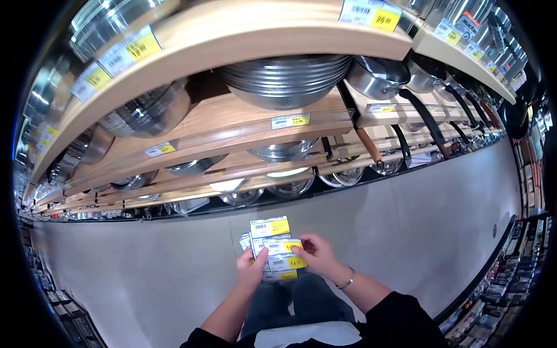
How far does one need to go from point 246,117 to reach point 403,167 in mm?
1306

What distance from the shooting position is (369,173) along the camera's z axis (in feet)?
3.86

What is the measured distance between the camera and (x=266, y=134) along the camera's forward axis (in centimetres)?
36.1

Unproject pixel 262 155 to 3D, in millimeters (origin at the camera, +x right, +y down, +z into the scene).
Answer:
(-71, -51, 549)

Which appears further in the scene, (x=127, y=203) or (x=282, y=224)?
(x=127, y=203)

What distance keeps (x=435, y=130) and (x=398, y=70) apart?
22.6 cm

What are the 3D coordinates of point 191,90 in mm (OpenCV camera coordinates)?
(-229, -199, 358)

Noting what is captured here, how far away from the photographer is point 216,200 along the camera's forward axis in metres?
0.99

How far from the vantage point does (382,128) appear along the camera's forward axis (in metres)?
0.64

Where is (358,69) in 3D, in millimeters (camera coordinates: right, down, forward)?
(166, -233, 334)

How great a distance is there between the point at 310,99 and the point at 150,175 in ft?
2.03

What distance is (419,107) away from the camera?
0.25 metres

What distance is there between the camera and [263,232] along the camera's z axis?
34.4 cm

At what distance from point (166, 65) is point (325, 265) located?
1.278 ft

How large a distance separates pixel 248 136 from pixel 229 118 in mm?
65

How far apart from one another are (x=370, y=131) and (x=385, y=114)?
27.5 centimetres

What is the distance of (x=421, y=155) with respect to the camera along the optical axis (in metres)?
1.05

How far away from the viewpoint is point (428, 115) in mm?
241

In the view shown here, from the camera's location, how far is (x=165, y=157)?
1.113 ft
